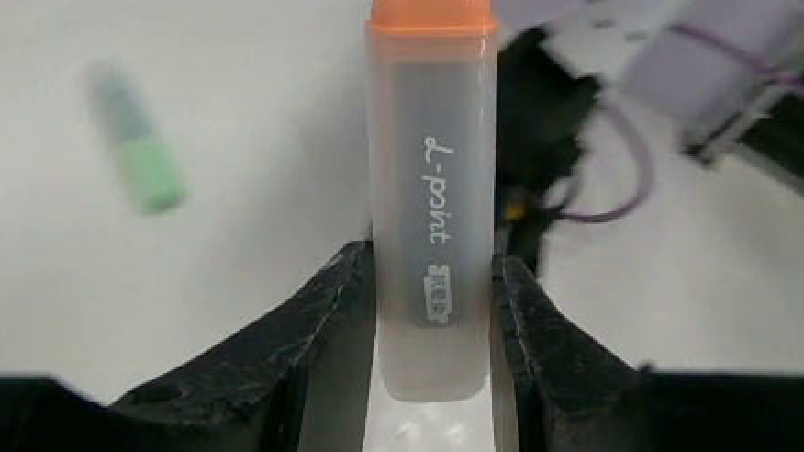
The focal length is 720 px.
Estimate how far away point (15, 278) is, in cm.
35.6
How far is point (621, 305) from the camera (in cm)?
56.6
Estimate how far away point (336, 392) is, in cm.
10.0
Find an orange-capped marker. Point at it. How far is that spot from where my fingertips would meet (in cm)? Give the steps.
Where the fingertips would meet: pixel (431, 269), depth ≈ 14.9 cm
Orange-capped marker: pixel (434, 26), depth ≈ 12.4 cm
Ahead = object depth − fingertip depth = 12.4 − 14.9 = -2.5 cm
Right of the fingertips ≈ 0.1 cm
Down from the fingertips ≈ -4.4 cm
Total distance = √(ahead² + right² + down²) = √((-2.5)² + 0.1² + (-4.4)²) = 5.1 cm
